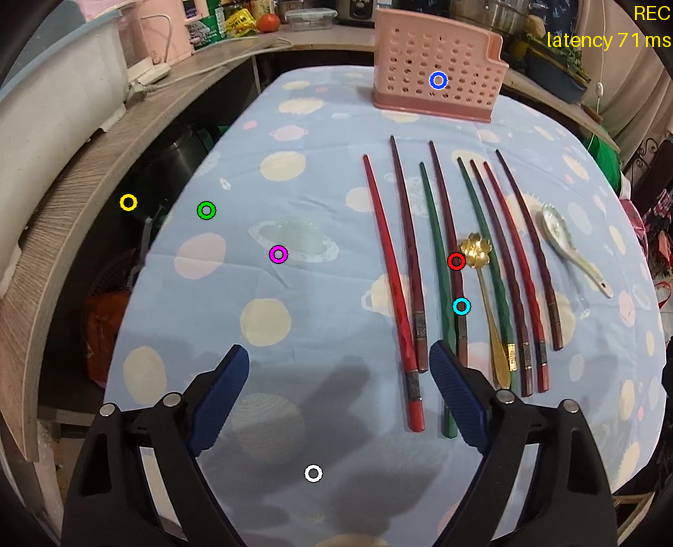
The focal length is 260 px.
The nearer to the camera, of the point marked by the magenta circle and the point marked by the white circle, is the point marked by the white circle.
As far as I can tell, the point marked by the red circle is 181 mm from the camera.
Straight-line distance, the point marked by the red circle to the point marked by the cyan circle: 36 mm.
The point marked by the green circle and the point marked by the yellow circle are 421 mm apart.
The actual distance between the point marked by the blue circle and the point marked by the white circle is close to 416 mm.
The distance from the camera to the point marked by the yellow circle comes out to 426 mm.
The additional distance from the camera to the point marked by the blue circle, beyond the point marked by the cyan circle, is 82 mm.
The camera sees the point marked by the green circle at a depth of 213 mm.
